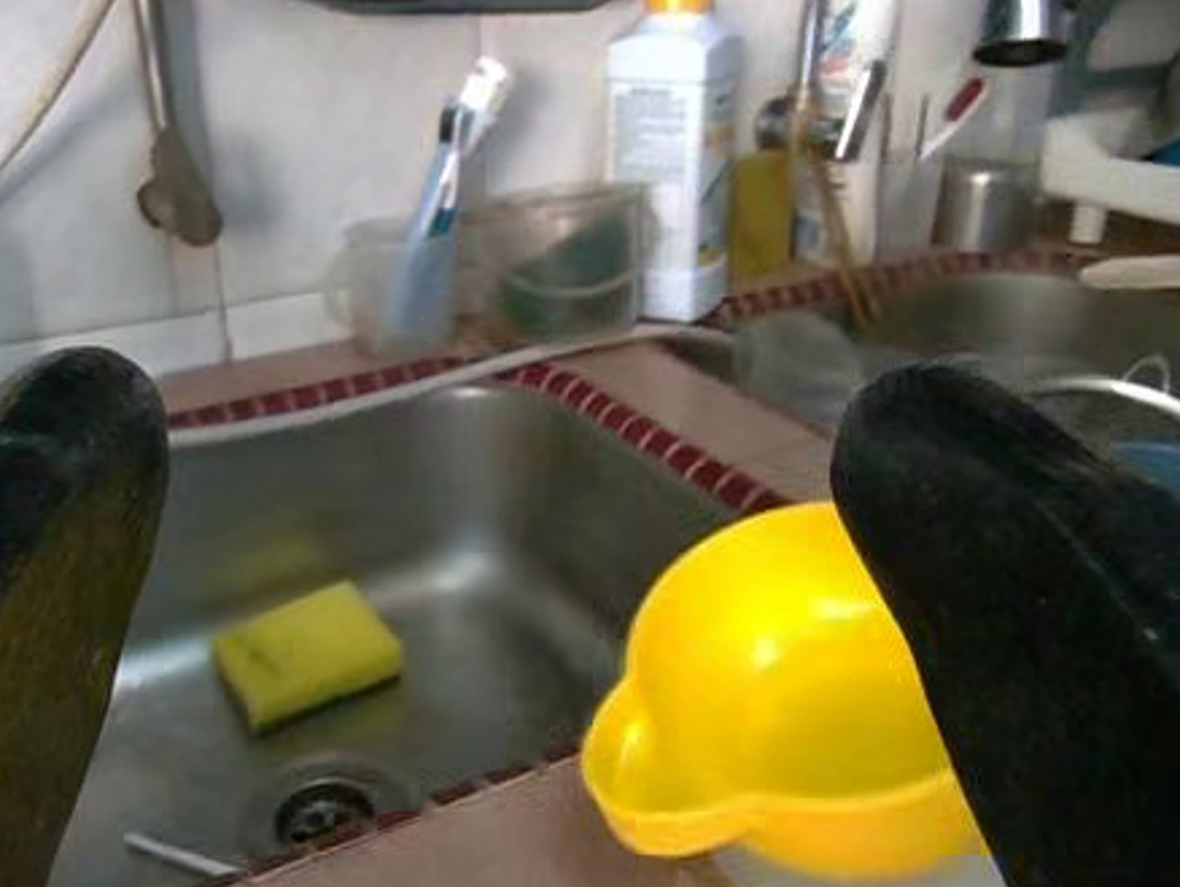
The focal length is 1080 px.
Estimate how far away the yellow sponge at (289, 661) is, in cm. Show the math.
Physical size ≈ 9.4 cm
Endpoints: (231, 685), (383, 623)
Size in pixels = √((383 − 231)² + (685 − 623)²) = 164 px
Distance from the camera = focal length × physical size / size in pixels = 1080 × 9.4 / 164 = 61.9 cm
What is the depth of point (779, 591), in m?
0.331
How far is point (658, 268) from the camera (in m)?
0.723
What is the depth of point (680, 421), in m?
0.592
